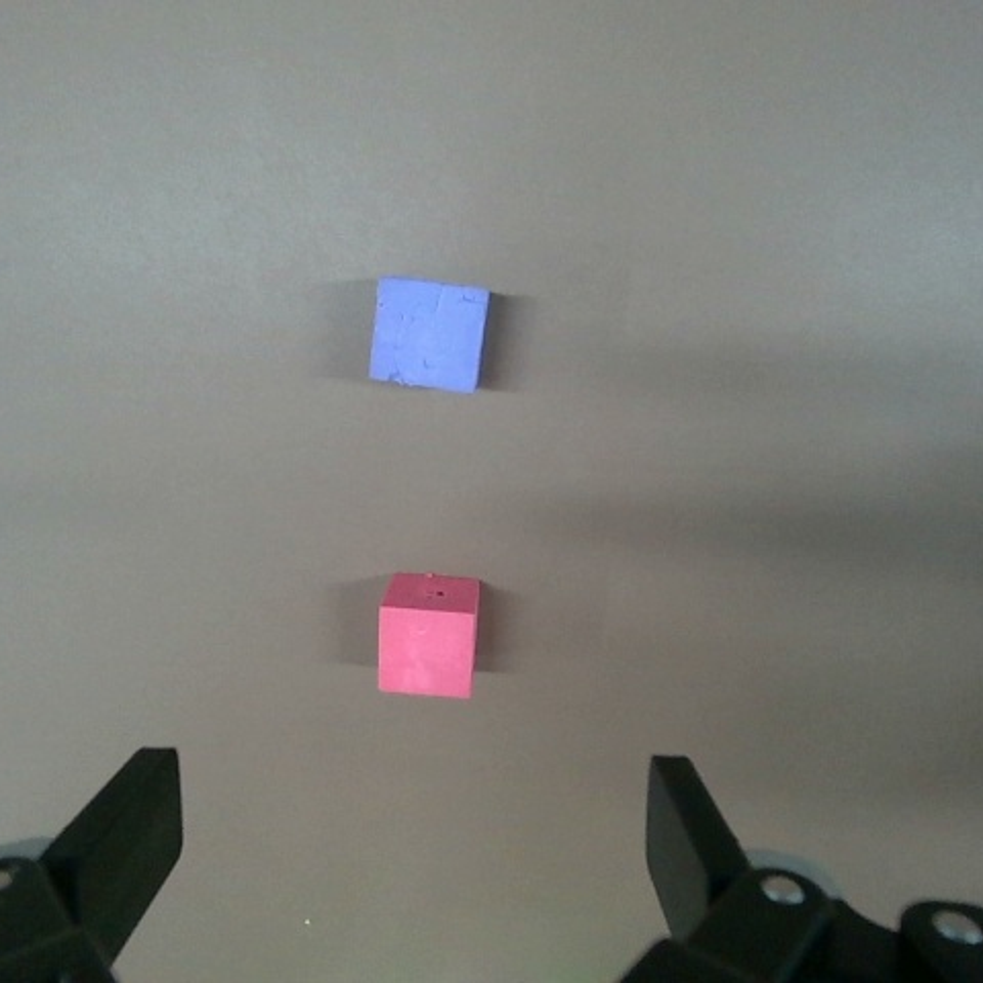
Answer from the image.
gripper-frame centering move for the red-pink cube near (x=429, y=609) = 13 millimeters left, 35 millimeters down.
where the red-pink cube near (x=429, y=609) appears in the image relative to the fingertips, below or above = Above.
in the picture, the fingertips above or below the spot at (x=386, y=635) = Below.
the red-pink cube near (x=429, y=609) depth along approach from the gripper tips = 331 millimeters.
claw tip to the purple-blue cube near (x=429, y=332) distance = 325 millimeters.
